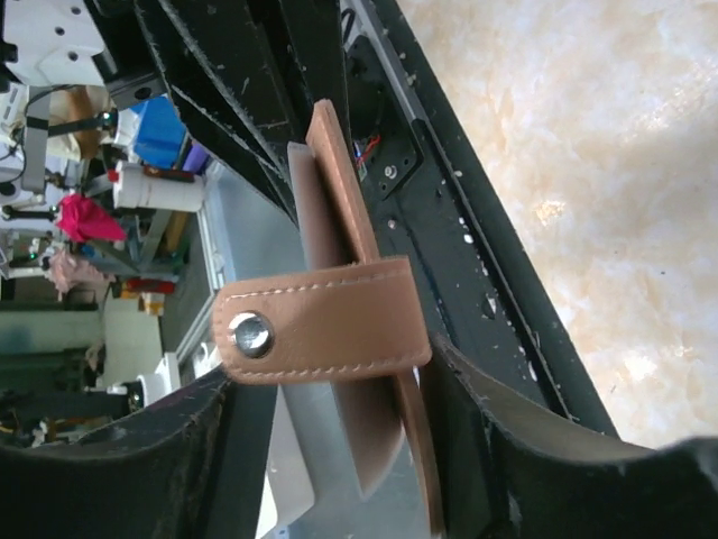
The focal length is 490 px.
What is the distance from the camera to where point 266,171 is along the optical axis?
16.3 centimetres

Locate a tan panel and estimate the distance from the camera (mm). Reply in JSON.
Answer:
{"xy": [340, 191], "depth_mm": 118}

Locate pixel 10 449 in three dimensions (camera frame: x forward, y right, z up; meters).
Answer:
(0.038, -0.028, -0.014)

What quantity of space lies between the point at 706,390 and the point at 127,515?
0.324 metres

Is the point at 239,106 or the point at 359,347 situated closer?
the point at 359,347

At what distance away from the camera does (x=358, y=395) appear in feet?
0.386

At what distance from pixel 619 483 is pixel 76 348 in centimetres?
575.1

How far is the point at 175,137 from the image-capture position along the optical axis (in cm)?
102.9

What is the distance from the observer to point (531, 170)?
1.252 feet

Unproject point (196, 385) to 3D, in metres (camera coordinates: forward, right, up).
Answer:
(0.099, -0.033, -0.024)

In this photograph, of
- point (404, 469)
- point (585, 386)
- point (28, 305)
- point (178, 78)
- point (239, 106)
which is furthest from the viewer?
point (28, 305)

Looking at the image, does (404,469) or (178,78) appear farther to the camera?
(404,469)

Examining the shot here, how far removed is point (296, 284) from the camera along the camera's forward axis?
0.303 ft

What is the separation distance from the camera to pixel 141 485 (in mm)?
54

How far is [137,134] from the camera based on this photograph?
100.1 centimetres

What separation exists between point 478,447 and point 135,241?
3.908 m

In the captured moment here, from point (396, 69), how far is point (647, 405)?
0.399 meters

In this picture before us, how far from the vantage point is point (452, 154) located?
45.7 centimetres
